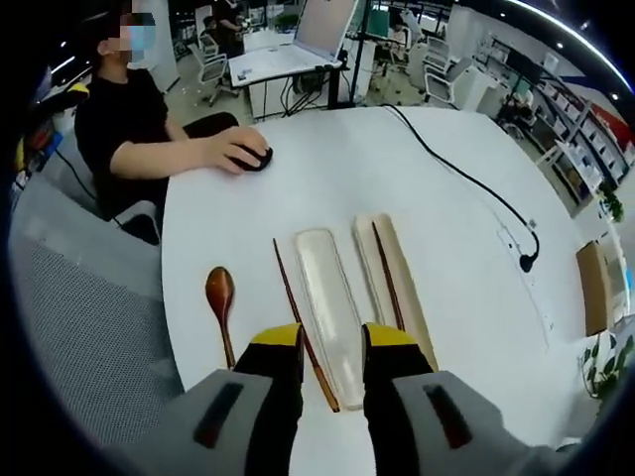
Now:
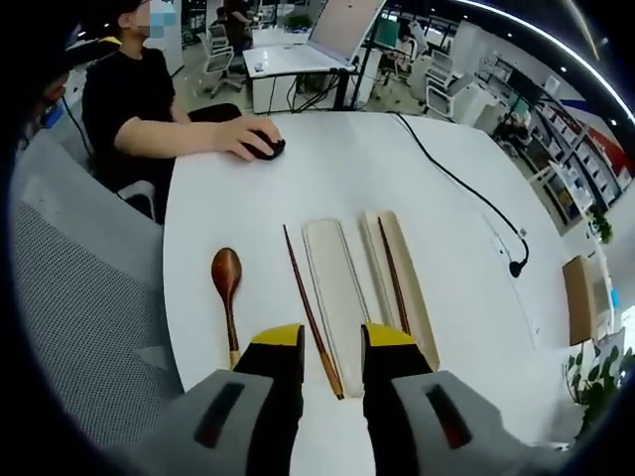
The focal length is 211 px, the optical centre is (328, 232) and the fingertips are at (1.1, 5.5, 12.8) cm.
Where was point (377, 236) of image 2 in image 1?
[371, 242]
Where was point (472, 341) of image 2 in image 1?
[479, 345]
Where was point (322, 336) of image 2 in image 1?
[315, 349]
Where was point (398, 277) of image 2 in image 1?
[394, 283]
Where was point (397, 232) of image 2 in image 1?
[392, 236]
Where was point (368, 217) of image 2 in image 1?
[361, 223]
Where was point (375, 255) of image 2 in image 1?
[369, 262]
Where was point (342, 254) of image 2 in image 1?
[334, 264]
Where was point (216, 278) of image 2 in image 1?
[211, 297]
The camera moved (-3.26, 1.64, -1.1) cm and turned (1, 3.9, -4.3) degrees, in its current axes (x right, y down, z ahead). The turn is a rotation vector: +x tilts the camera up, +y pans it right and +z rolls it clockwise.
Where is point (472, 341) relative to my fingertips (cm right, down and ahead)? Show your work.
In image 1: (479, 345)
Lens distortion: too large to triangulate
Estimated depth ≈ 23.3 cm
Right of the camera ≈ 22.2 cm
Down from the camera ≈ 16.8 cm
From the fingertips = (right, down, depth) - fingertips = (22.2, 16.8, 23.3) - (1.1, 5.5, 12.8) = (21.1, 11.3, 10.5) cm
Is that point where the fingertips would close? no
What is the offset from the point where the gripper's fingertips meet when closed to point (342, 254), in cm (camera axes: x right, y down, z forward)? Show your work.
In image 1: (334, 264)
Lens distortion: small
With the camera's turn undone = (334, 264) rotated by (-1, -3.9, 4.3) degrees = (317, 268)
Disparity in x = 317 - 342 = -25 px
Pixels from centre = 317 - 328 = -11 px
Depth = (focal length · move right - pixels from centre · move ahead) / disparity = (211 · (-3.26) - (-11) · (-1.1)) / (-25) = (-687.86 - 12.1) / (-25) = -699.96 / (-25) = 28.0 cm
Right of the camera ≈ 2.0 cm
Down from the camera ≈ 3.0 cm
From the fingertips = (right, down, depth) - fingertips = (2.0, 3.0, 28.0) - (1.1, 5.5, 12.8) = (0.9, -2.5, 15.2) cm
Is that point where the fingertips would close? no
